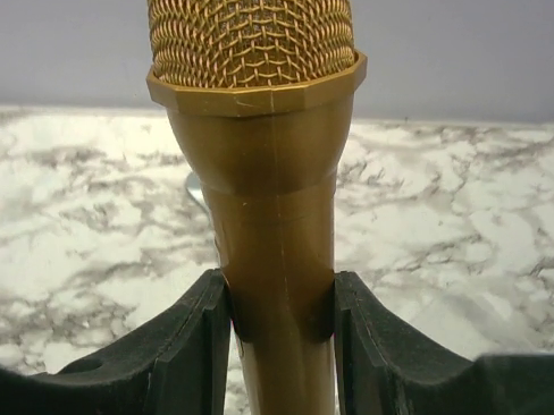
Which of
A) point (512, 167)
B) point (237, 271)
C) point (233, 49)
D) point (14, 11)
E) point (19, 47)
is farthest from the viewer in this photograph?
point (512, 167)

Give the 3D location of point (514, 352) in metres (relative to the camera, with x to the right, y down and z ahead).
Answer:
(0.270, 0.164, 0.483)

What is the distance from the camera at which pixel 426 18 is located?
0.53m

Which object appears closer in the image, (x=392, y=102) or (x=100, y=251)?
(x=100, y=251)

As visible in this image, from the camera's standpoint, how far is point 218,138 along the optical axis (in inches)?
3.75

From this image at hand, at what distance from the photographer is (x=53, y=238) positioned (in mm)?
547

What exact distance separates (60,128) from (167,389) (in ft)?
2.12

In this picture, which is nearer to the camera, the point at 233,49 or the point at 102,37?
the point at 233,49

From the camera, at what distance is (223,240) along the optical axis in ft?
0.39

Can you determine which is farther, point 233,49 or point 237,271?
point 237,271

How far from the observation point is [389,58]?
0.58m

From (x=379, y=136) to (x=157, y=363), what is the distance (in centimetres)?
60.7

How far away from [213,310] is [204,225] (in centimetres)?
45.9

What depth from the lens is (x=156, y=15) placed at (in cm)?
9.3

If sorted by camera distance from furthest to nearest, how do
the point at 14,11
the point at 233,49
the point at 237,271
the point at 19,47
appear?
the point at 19,47
the point at 14,11
the point at 237,271
the point at 233,49

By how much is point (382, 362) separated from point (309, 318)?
5.5 cm

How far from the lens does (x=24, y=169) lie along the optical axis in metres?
0.60

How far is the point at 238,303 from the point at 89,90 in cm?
59.5

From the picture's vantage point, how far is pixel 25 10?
532 mm

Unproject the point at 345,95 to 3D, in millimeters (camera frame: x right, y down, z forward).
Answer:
(15, -24, 98)

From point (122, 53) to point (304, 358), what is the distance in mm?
549

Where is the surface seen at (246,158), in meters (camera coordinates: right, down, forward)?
(-0.006, -0.011, 0.097)

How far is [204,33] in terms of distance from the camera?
0.287 feet
